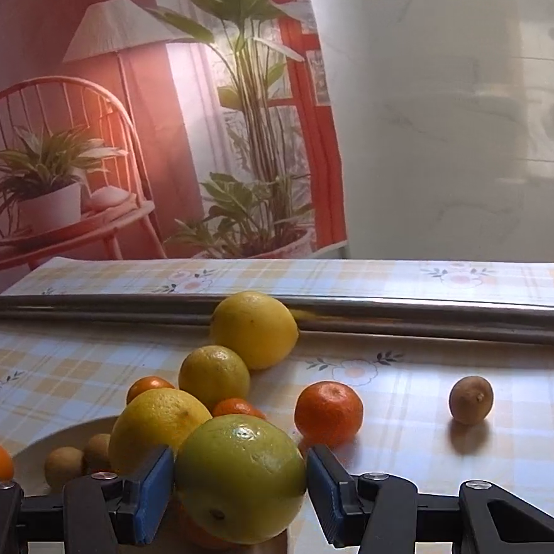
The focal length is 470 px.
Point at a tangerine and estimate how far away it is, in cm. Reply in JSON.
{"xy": [330, 409], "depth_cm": 25.0}
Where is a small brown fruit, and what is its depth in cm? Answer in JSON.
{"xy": [470, 400], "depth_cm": 23.9}
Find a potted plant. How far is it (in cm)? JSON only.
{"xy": [43, 173], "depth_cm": 88.2}
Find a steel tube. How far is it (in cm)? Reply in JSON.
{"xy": [344, 315], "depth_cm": 34.2}
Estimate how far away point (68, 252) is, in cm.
97.6
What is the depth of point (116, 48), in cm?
81.6
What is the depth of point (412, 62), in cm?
106.4
